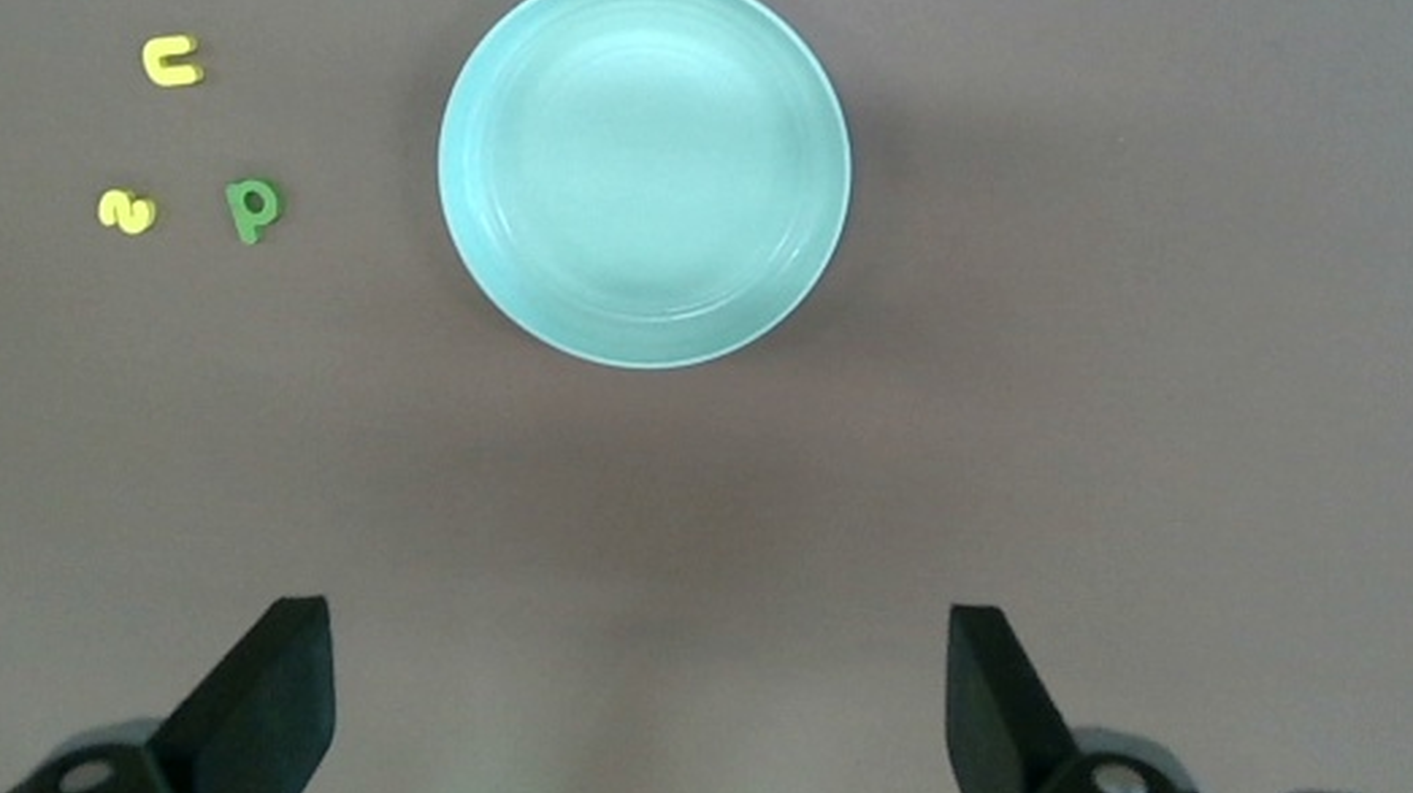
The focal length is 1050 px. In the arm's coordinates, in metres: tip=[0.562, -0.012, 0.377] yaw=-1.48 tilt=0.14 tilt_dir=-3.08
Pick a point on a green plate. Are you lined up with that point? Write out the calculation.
Green plate: at (642, 171)
Spot straight below the gripper: (692, 177)
Error right in the image: about -0.024 m
Error up in the image: about 0.003 m
Image right, in the arm's axes = (cos(yaw), sin(yaw)) = (cos(-1.48), sin(-1.48)) = (0.091, -0.996)
Image up, in the arm's axes = (-sin(yaw), cos(yaw)) = (0.996, 0.091)
Move = error right * image right + error up * image up = -0.024 * (0.091, -0.996) + 0.003 * (0.996, 0.091) = (0.001, 0.024) m
Target = tip + move = (0.562, -0.012) + (0.001, 0.024) = (0.563, 0.012) m
Distance to move = sqrt(0.001^2 + 0.024^2) = 0.024 m
Lined up (within 0.02 m)? 0.024 >= 0.02, so no
